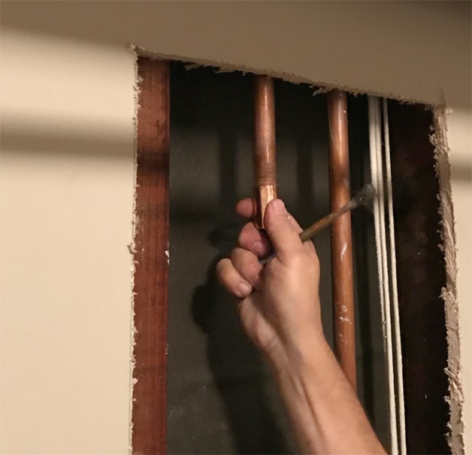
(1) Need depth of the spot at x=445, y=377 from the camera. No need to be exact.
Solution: It's about 0.86 metres away.
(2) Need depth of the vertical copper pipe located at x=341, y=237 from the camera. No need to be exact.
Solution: It's about 0.86 metres away.
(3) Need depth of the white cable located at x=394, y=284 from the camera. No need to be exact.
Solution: It's about 0.91 metres away.
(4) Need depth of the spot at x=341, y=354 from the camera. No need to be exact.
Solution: It's about 0.85 metres away.
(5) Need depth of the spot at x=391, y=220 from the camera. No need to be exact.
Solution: It's about 0.92 metres away.
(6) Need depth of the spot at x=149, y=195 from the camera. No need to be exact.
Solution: It's about 0.75 metres away.
